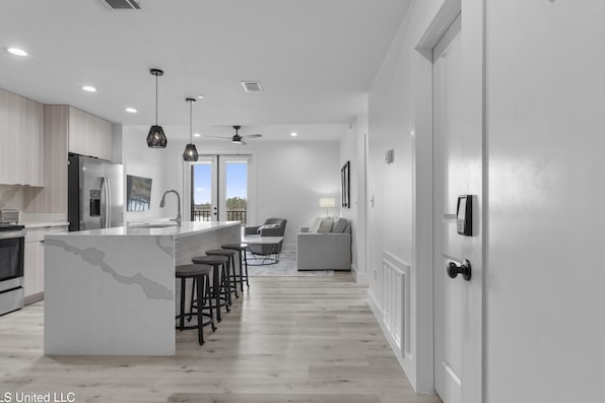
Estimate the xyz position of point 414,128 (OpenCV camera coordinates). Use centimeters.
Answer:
(69, -45, 230)

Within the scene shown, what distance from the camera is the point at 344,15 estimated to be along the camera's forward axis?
2.74 m

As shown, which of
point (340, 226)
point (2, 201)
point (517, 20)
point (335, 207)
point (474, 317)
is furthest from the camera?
point (335, 207)

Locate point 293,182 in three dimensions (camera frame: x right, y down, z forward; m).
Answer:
(-0.21, -0.47, 9.32)

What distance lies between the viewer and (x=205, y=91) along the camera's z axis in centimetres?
458

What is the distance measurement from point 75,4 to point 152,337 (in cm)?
244

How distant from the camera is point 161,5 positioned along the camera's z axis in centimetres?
260

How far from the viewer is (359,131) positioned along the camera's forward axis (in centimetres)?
559

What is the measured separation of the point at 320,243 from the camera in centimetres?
655

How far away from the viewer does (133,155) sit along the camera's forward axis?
780 centimetres

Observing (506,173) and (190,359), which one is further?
(190,359)

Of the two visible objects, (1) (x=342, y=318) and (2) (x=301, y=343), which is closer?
(2) (x=301, y=343)

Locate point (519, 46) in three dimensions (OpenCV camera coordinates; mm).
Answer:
(661, -473, 1138)

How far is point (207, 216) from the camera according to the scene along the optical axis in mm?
9548

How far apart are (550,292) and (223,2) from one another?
254 centimetres

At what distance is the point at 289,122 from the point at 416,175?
434 cm

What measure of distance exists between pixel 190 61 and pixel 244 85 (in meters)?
0.84

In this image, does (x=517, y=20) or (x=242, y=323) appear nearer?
(x=517, y=20)

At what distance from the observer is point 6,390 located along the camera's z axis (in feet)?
7.94

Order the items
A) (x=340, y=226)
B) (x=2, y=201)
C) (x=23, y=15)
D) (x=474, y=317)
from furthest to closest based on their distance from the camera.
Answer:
(x=340, y=226)
(x=2, y=201)
(x=23, y=15)
(x=474, y=317)

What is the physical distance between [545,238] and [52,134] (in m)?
5.92

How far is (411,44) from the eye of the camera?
2.45 m

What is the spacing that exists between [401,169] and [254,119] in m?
3.86
